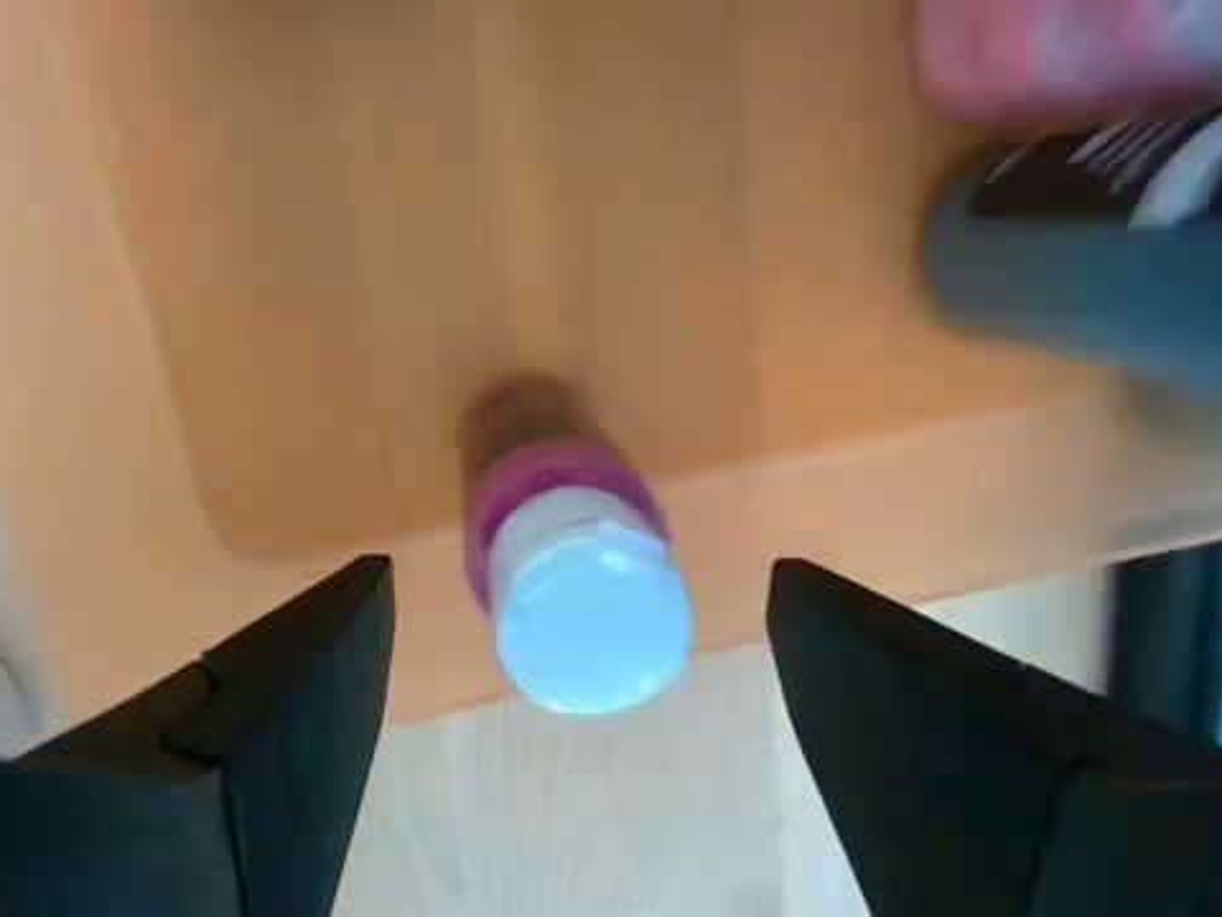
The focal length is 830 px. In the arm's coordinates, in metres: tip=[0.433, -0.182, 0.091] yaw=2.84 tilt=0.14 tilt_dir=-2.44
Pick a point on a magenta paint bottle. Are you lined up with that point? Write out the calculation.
Magenta paint bottle: pixel (576, 584)
Where the gripper would land: (592, 592)
Offset right in the image: about -0.002 m
Offset up in the image: about 0.003 m
Image right, in the arm's axes = (cos(yaw), sin(yaw)) = (cos(2.84), sin(2.84)) = (-0.955, 0.297)
Image up, in the arm's axes = (-sin(yaw), cos(yaw)) = (-0.297, -0.955)
Move = offset right * image right + offset up * image up = -0.002 * (-0.955, 0.297) + 0.003 * (-0.297, -0.955) = (0.001, -0.003) m
Target = tip + move = (0.433, -0.182) + (0.001, -0.003) = (0.434, -0.185) m
Distance to move = sqrt(0.001^2 + (-0.003)^2) = 0.003 m
Lined up (within 0.02 m)? 0.003 < 0.02, so yes
